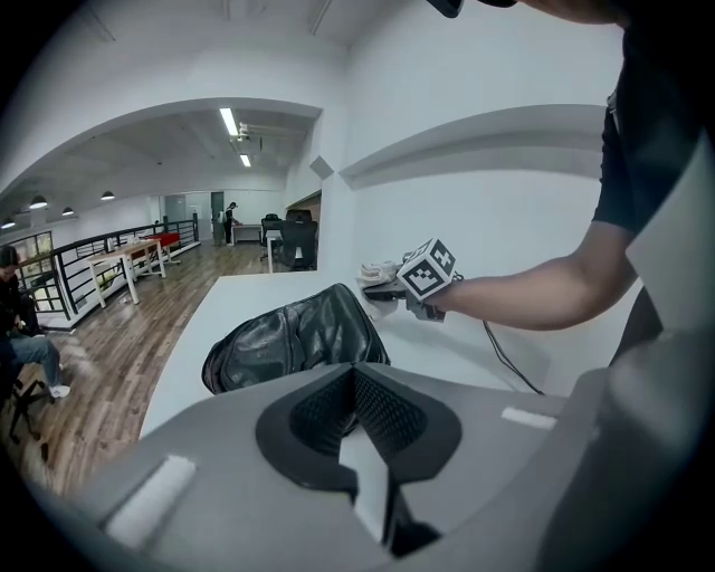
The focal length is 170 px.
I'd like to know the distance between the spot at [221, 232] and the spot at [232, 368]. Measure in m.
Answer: 6.13 m
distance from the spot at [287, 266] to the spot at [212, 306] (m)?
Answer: 1.90 m
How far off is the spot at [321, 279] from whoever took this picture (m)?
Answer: 0.80 m
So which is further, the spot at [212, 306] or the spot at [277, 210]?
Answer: the spot at [277, 210]
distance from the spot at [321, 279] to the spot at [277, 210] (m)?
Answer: 5.48 m
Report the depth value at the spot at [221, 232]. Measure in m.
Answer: 4.52 m
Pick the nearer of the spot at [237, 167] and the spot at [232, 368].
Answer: the spot at [232, 368]
